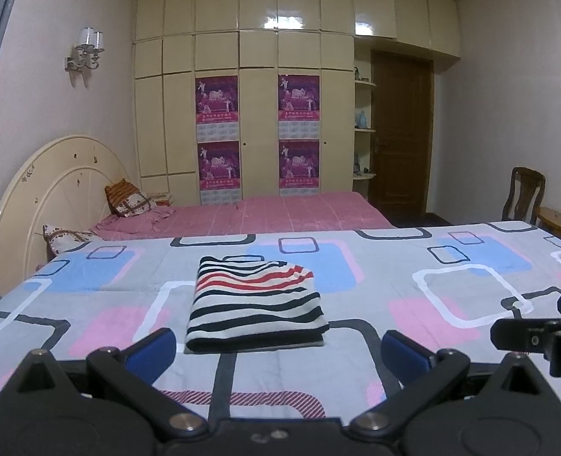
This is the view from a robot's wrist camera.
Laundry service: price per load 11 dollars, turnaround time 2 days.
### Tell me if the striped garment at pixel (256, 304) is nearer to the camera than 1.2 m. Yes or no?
yes

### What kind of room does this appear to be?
It appears to be a bedroom with tall cream-coloured cabinets along the back wall.

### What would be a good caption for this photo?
A folded striped cloth item lies on a bed in front of a robot gripper.

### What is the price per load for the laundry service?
11 dollars

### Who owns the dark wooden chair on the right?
The photo doesn't show who owns the chair, so I can't tell.

